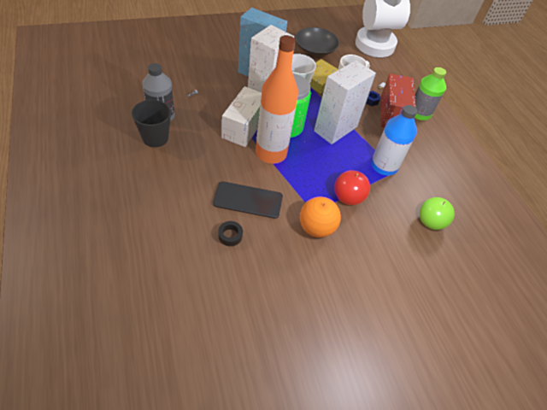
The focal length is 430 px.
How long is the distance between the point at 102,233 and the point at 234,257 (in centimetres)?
26.9

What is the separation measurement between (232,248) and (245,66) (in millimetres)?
566

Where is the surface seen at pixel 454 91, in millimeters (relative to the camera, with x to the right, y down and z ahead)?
(1115, -699, 2670)

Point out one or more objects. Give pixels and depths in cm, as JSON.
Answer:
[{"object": "box", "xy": [242, 117], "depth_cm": 100.2}, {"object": "bowl", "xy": [317, 41], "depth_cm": 134.5}, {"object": "cup", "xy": [152, 116], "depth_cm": 102.1}]

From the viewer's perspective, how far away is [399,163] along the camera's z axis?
1.01 meters

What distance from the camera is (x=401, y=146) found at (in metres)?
0.96

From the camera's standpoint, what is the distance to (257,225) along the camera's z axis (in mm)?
914

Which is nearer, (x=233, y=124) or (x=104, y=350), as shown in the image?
(x=104, y=350)

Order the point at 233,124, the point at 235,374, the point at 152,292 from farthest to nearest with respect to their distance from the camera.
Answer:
the point at 233,124 > the point at 152,292 > the point at 235,374

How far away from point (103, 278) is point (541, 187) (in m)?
2.25

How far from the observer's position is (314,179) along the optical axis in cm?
100.7

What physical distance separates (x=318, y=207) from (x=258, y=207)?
14.0cm

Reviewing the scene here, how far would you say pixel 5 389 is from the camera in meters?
0.68

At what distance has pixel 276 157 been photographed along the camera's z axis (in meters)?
1.01

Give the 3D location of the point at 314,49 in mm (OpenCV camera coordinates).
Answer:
(126, -472, 1316)

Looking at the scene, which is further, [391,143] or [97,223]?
[391,143]

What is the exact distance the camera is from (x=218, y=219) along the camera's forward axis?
0.91m

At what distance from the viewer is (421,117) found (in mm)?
1170
